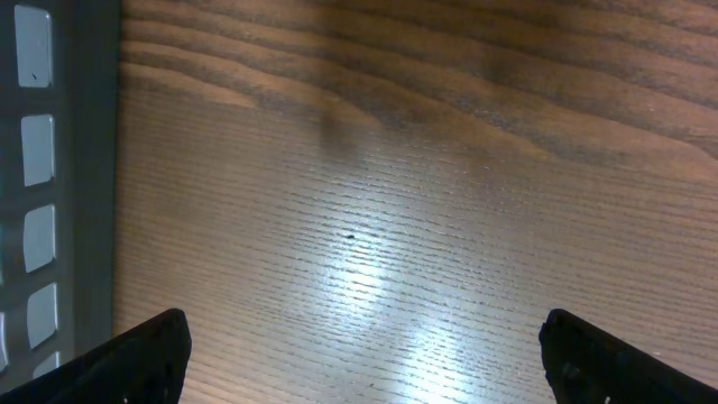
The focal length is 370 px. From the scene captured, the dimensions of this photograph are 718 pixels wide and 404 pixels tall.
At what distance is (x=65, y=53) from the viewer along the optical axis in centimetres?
15.3

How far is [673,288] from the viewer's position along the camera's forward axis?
163 mm

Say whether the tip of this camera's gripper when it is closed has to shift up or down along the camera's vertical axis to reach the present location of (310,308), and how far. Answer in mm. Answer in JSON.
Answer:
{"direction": "down", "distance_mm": 22}

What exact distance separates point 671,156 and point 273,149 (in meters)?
0.174

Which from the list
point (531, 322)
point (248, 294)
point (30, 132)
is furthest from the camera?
point (248, 294)

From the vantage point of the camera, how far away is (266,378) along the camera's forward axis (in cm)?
20.9

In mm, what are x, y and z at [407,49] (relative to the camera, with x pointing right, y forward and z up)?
(20, 157, 66)

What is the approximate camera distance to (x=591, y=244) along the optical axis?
0.164m

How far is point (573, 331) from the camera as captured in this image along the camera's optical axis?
8.1 cm

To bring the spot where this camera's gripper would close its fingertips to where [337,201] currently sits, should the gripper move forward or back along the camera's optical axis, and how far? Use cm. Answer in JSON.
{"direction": "forward", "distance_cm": 8.2}

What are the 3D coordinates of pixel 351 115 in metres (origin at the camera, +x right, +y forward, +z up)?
(-0.004, 0.167, 0.040)

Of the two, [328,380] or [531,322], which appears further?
[328,380]

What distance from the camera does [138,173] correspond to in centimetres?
19.0

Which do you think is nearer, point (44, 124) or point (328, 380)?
point (44, 124)

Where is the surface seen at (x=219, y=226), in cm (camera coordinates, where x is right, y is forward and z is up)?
(-7.4, 19.0, -1.2)

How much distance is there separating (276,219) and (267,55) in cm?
7.8

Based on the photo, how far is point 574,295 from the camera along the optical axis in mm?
171

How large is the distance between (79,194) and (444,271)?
0.594ft

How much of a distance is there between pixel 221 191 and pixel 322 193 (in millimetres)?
53

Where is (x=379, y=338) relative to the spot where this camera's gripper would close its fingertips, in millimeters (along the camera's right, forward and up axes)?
(11, 96, -37)

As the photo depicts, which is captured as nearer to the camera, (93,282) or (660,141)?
(660,141)

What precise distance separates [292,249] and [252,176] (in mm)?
42

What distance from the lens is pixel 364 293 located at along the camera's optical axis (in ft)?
0.613

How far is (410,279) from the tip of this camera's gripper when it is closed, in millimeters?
90

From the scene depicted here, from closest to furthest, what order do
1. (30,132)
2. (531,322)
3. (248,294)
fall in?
(30,132) < (531,322) < (248,294)

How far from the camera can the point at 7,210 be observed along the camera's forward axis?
144mm
